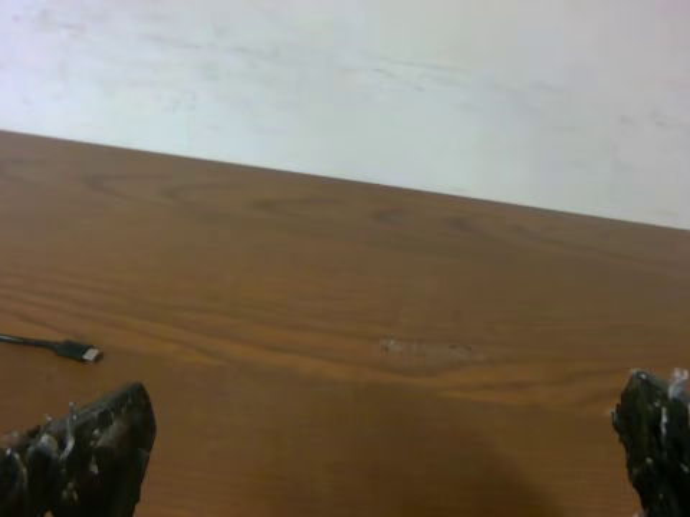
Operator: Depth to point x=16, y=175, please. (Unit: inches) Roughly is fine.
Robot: 21 in.
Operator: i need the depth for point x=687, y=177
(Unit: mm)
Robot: 556 mm.
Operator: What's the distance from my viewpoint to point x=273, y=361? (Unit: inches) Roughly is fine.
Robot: 13 in.
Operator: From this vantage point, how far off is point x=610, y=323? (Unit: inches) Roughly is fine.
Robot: 16 in.
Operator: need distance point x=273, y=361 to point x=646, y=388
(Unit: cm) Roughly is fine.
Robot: 27 cm.
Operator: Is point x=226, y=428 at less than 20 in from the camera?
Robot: Yes.
